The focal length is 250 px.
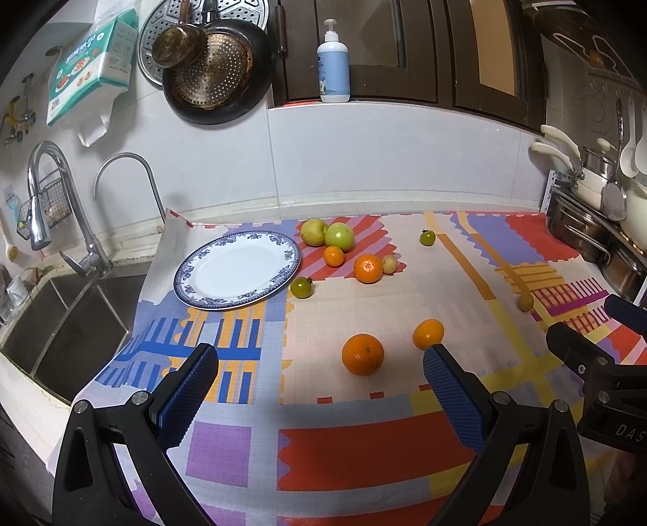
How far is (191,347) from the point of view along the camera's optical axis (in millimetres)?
274

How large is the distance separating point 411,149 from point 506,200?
31.2cm

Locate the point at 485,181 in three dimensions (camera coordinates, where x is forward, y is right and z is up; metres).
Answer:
(0.468, 0.396, 0.225)

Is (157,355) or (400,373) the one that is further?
(157,355)

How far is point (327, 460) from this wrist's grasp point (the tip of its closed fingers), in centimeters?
12.7

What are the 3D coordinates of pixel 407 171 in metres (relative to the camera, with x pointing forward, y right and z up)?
(0.467, 0.182, 0.217)

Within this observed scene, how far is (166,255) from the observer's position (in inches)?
16.09

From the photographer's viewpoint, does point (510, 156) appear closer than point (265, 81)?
No

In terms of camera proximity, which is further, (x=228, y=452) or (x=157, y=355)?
(x=157, y=355)

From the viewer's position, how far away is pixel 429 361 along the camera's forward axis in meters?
0.097

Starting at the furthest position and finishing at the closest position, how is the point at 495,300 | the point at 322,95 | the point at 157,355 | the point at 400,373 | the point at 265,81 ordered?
the point at 322,95, the point at 265,81, the point at 495,300, the point at 157,355, the point at 400,373

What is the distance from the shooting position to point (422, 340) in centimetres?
24.3

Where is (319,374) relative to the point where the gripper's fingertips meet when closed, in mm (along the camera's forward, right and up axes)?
(111, -1, -67)

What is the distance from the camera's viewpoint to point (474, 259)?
1.247 feet

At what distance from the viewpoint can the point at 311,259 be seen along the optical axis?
0.409 m

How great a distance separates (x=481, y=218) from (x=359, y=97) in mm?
389

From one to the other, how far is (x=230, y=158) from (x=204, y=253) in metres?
0.198

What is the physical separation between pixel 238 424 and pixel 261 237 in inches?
13.60

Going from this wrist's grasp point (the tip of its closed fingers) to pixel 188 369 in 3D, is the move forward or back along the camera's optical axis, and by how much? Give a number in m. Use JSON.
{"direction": "back", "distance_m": 0.052}

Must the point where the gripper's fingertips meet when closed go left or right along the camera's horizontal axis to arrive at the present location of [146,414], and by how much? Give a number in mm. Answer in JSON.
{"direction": "left", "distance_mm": 54}

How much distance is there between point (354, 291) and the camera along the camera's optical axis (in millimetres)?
341

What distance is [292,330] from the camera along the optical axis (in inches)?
11.48

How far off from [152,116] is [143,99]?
51 mm

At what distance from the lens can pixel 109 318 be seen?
1.166 feet

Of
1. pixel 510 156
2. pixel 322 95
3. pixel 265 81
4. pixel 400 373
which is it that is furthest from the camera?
pixel 510 156

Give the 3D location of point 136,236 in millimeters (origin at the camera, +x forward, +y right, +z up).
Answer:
(516, -483, 100)

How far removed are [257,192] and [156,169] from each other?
0.252 m
